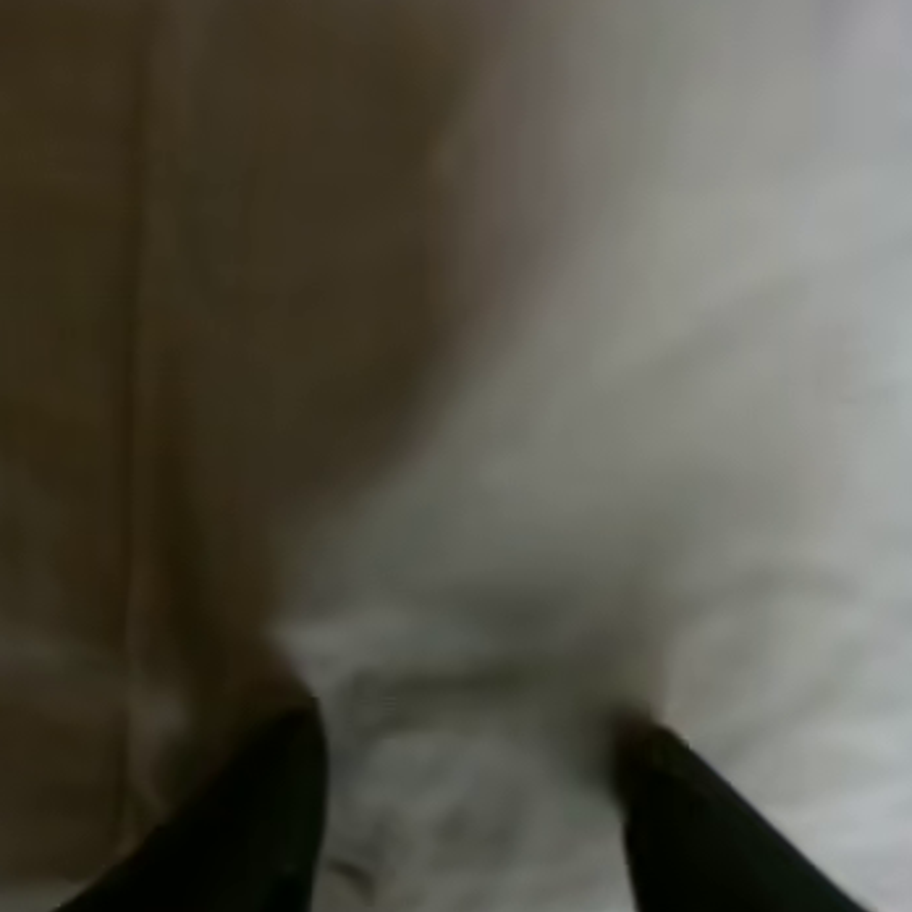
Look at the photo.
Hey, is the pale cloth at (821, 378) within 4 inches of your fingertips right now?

Yes.

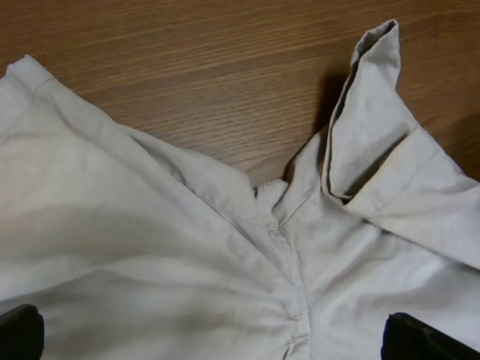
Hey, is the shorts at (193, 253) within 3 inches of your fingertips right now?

No.

